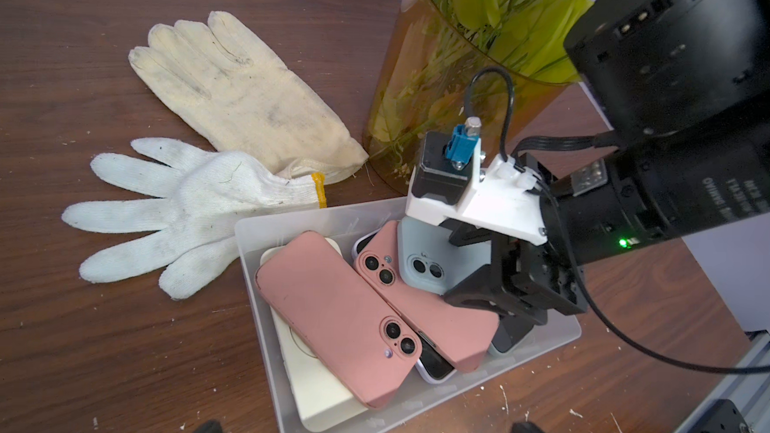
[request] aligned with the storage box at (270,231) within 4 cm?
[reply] No.
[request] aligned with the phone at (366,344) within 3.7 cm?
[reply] No.
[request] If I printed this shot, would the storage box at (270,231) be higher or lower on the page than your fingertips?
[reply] Higher.
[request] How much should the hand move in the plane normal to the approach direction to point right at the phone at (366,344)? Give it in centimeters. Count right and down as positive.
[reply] (0.4, 8.9)
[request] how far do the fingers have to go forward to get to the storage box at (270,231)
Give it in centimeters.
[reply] 18.2
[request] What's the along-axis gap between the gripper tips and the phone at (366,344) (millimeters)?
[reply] 127
